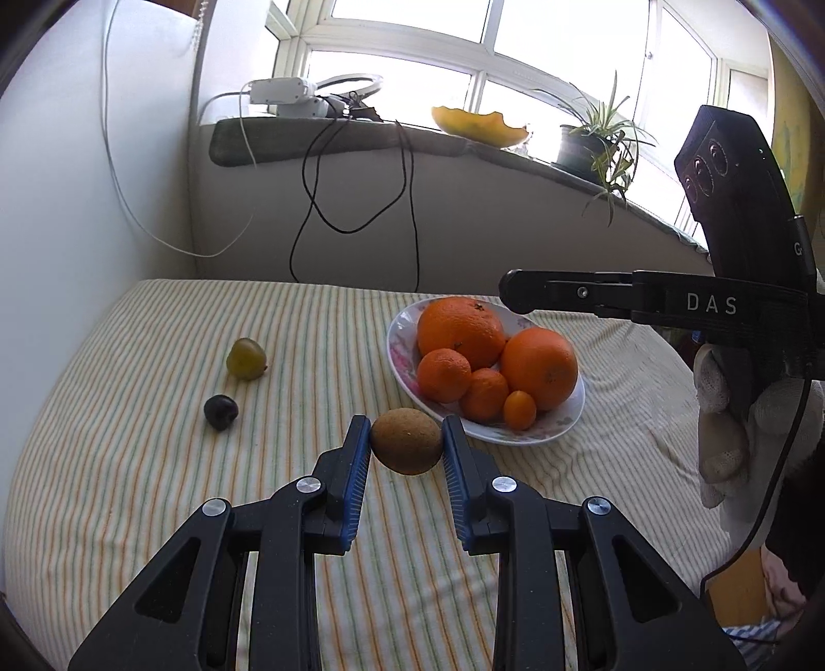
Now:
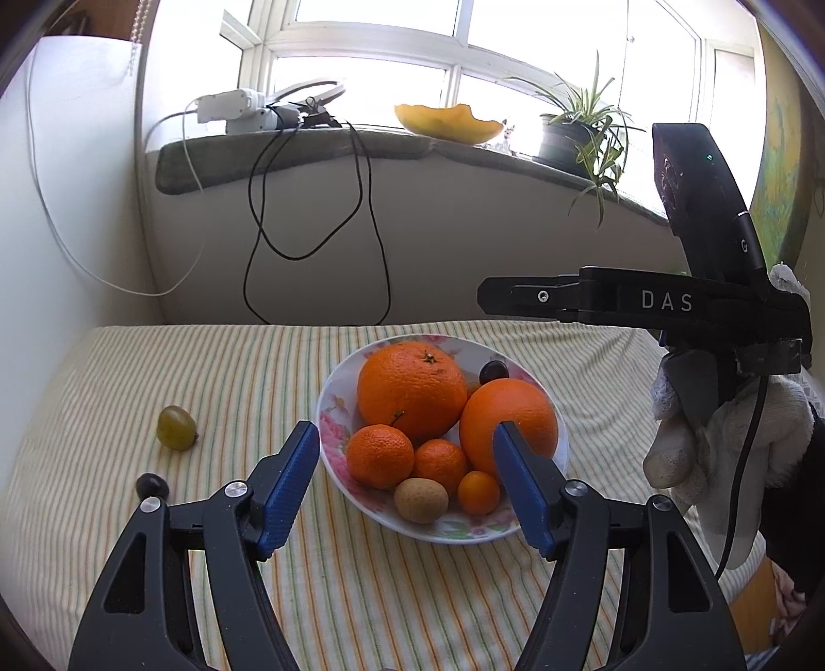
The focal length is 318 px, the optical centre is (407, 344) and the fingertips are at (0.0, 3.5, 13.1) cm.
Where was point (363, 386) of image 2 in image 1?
[424, 326]
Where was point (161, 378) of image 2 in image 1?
[223, 320]
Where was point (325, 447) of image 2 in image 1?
[396, 368]
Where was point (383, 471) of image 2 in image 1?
[449, 382]
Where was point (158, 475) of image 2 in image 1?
[229, 397]
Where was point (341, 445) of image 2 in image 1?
[407, 370]
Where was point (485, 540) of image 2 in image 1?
[526, 444]
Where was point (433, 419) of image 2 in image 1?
[483, 351]
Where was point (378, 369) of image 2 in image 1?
[439, 311]
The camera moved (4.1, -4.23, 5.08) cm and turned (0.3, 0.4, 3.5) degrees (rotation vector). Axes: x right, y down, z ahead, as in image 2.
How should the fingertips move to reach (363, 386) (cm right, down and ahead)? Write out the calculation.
In image 1: (424, 326)
Lens distortion: small
With the camera's turn undone = (424, 326) rotated by (-0.3, -0.4, -3.5) degrees = (421, 327)
Disparity in y = 327 − 386 = -59 px
Pixels from centre = 327 − 344 = -17 px
Depth = (focal length × move down − pixels from centre × move ahead) / disparity = (318 × (-4.23) − (-17) × 5.08) / (-59) = (-1345.14 − (-86.36)) / (-59) = -1258.78 / (-59) = 21.3 cm
Right of the camera = (x − centre x) × depth / focal length = (363 − 407) × 21.3 / 318 = -2.9 cm
Down from the camera = (y − centre y) × depth / focal length = (386 − 344) × 21.3 / 318 = 2.8 cm
Offset = (right, down, depth) − fingertips = (-2.9, 2.8, 21.3) − (0.0, 3.5, 13.1) = (-2.9, -0.7, 8.2) cm
Between the fingers? no
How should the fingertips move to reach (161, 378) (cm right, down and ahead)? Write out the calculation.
In image 1: (223, 320)
Lens distortion: too large to triangulate
Depth ≈ 22.8 cm
Right of the camera ≈ -22.7 cm
Down from the camera ≈ 3.1 cm
Offset = (right, down, depth) − fingertips = (-22.7, 3.1, 22.8) − (0.0, 3.5, 13.1) = (-22.7, -0.4, 9.7) cm
Between the fingers? no
